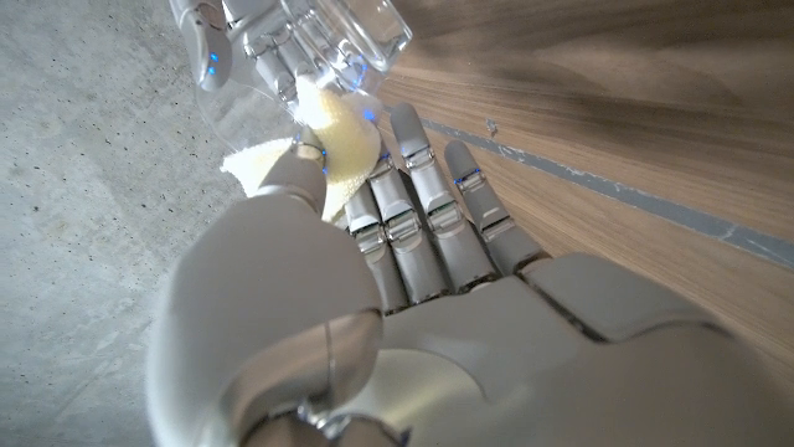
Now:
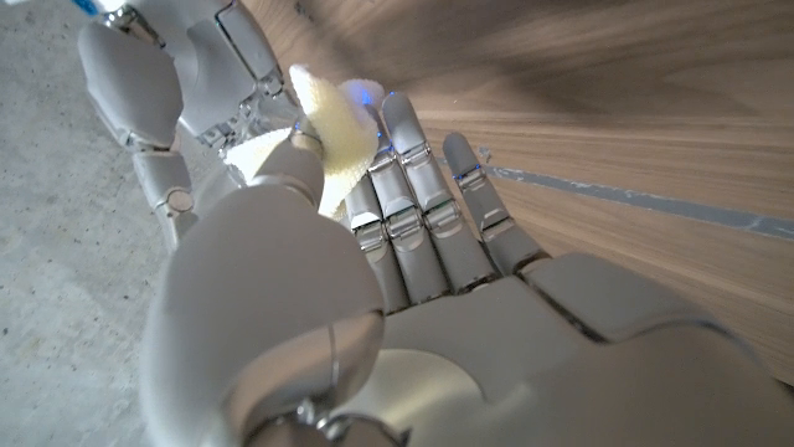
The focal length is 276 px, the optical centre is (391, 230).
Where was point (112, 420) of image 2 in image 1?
[116, 313]
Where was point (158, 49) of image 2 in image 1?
out of view
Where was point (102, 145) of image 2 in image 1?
[142, 56]
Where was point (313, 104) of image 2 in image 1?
moved
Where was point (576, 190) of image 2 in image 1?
[570, 178]
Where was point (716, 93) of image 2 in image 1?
[704, 76]
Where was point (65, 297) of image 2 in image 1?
[91, 191]
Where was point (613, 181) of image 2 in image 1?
[604, 171]
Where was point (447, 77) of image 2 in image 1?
[463, 34]
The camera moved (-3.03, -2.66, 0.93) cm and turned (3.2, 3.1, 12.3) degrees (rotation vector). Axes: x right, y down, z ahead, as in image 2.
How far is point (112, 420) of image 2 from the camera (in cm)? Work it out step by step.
Match in image 1: (116, 313)
Lens distortion: small, but non-square pixels can throw off triangulation
Depth by eye ≈ 70.6 cm
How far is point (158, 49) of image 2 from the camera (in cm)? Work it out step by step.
Match in image 1: out of view, so can't triangulate
Depth by eye ≈ 17.6 cm
